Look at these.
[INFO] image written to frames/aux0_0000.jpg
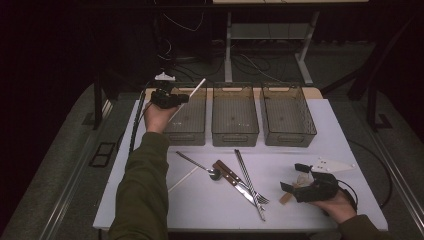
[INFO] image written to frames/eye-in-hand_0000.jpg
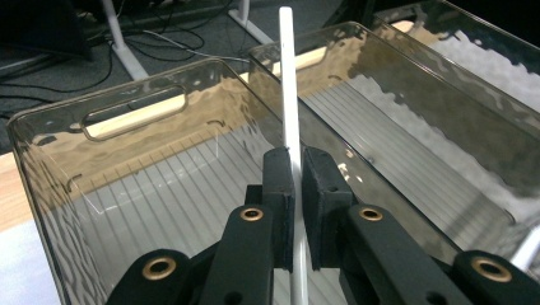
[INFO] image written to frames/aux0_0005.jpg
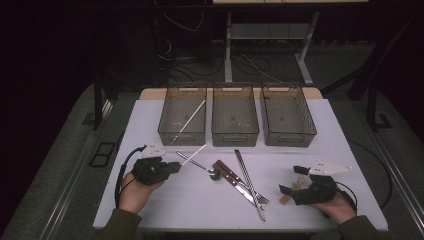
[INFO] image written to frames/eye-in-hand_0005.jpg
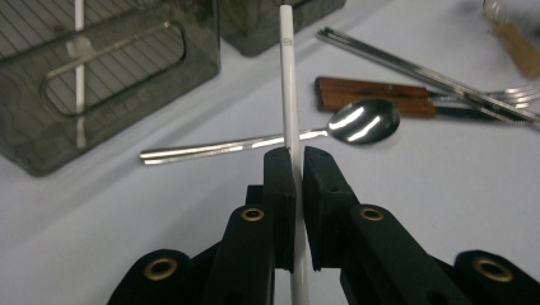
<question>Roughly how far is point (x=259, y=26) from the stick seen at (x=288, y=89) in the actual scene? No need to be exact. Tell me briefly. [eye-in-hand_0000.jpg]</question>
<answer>Roughly 174 centimetres in a straight line.</answer>
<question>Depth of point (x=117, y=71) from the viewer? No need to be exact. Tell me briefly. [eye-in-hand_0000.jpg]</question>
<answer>Around 130 centimetres.</answer>
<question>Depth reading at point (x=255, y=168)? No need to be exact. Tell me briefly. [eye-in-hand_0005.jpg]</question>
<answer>19 centimetres.</answer>
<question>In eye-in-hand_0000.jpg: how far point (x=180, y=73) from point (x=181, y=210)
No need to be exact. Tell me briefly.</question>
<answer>Somewhere around 11 centimetres.</answer>
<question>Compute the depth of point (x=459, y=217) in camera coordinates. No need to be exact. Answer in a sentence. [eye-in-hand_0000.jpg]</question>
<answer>It's about 26 centimetres away.</answer>
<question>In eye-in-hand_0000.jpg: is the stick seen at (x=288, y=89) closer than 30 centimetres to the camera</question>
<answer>Yes</answer>
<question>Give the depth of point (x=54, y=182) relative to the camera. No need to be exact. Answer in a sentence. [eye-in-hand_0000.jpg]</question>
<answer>It's about 20 centimetres away.</answer>
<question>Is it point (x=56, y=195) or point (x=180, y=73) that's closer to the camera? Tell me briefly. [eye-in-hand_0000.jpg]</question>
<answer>Looks like point (x=56, y=195).</answer>
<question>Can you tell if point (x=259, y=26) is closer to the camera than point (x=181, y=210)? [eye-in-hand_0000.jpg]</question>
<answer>No</answer>
